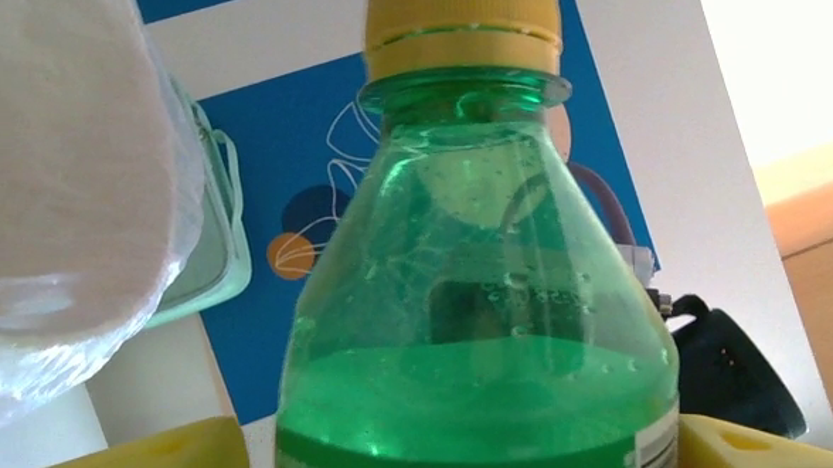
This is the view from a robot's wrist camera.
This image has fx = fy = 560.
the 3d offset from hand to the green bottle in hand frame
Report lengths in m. Move 0.003 meters right, 0.024 meters up and 0.018 meters back.
